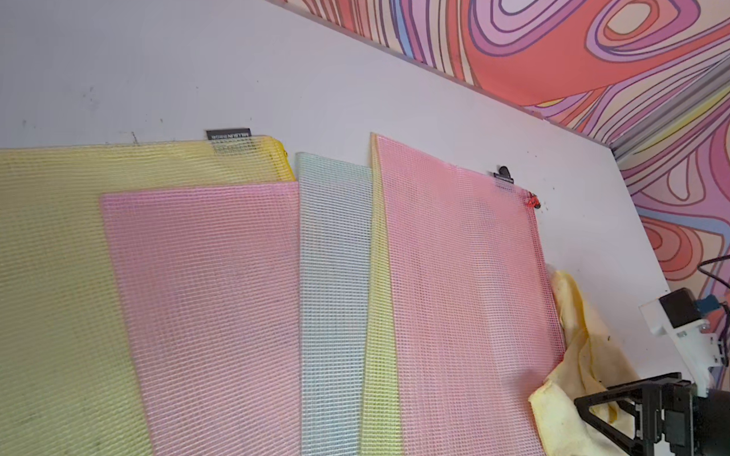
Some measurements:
camera range to the spot at column 628, row 135	76.6 cm.
camera range to the spot at column 299, row 293	31.2 cm.
camera range to the spot at column 352, row 349	30.8 cm.
camera range to the spot at column 527, row 51	59.1 cm.
camera range to the spot at column 425, row 435	29.9 cm.
camera range to the spot at column 162, row 192	30.4 cm.
